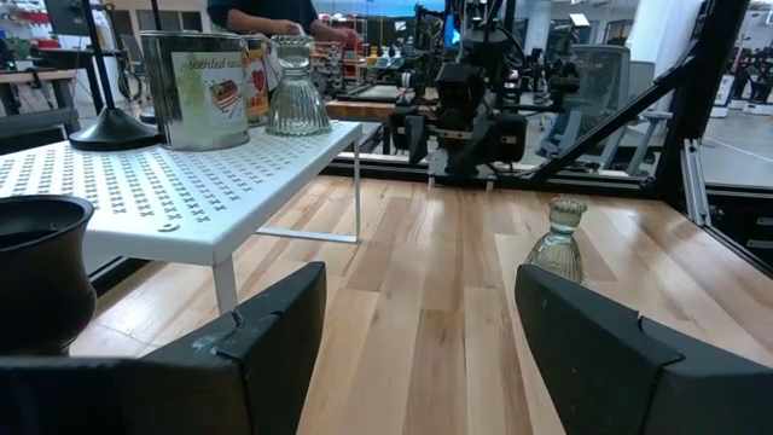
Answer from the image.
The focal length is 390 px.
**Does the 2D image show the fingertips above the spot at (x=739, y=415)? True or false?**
true

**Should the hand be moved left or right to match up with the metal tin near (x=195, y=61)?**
left

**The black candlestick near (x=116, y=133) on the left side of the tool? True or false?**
true

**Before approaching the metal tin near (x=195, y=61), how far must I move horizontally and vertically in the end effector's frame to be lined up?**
17.2 centimeters left, 7.0 centimeters up

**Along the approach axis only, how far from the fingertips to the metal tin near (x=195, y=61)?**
25.0 centimeters

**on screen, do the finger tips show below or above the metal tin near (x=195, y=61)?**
below

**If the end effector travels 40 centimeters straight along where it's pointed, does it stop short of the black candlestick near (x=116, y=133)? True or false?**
false

